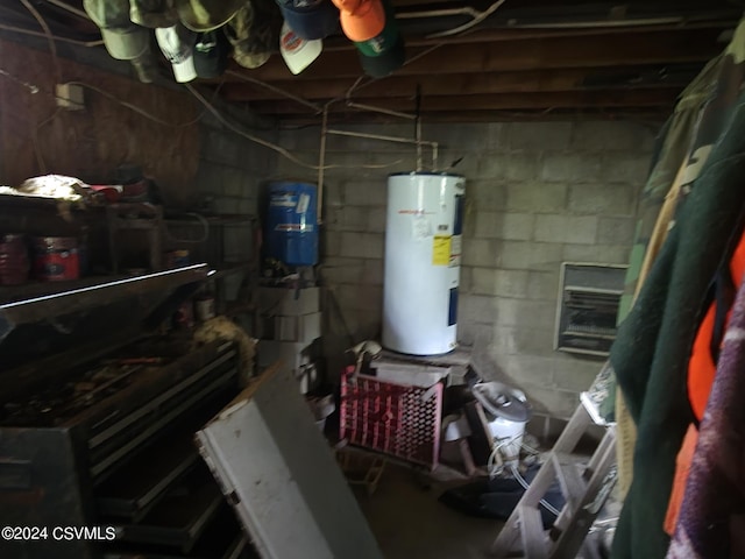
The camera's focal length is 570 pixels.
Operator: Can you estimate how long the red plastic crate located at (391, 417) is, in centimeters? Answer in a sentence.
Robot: The longest visible dimension of the red plastic crate located at (391, 417) is 67.0 cm.
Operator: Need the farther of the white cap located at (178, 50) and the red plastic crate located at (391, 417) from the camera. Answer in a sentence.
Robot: Of the white cap located at (178, 50) and the red plastic crate located at (391, 417), the one with the larger depth is the red plastic crate.
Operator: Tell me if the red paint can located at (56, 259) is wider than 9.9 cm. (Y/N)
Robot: Y
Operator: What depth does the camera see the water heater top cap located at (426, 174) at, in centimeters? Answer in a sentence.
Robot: The distance between the lens and the water heater top cap located at (426, 174) is 339.6 cm.
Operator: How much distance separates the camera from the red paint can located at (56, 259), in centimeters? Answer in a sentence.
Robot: The camera is separated from the red paint can located at (56, 259) by 216.9 cm.
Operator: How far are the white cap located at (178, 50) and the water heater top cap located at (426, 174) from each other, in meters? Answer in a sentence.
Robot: The actual distance between the white cap located at (178, 50) and the water heater top cap located at (426, 174) is close to 1.634 m.
